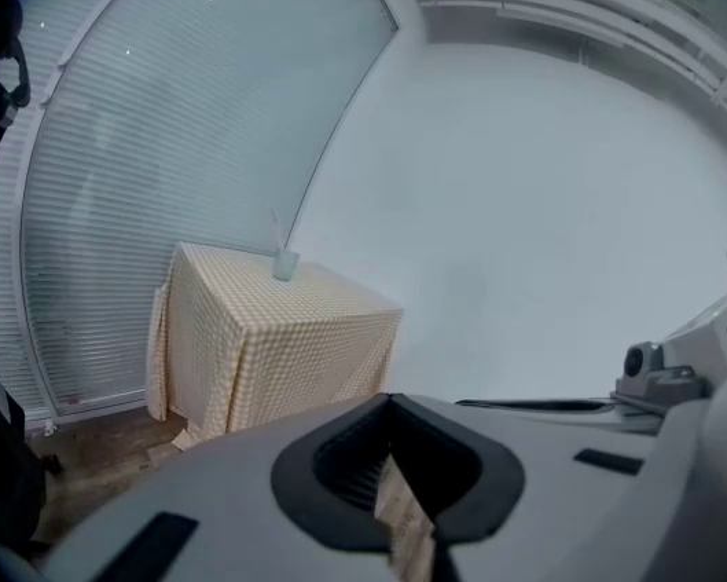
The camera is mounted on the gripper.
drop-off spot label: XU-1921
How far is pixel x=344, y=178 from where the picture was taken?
1073 millimetres
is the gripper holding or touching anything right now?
nothing that i can see
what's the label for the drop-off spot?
the drop-off spot label is XU-1921.
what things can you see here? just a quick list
covered table, cup, blinds, white wall, gripper
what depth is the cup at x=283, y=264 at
650 millimetres
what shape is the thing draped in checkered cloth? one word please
boxy
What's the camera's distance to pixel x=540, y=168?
644 millimetres
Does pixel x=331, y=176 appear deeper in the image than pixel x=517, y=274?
Yes
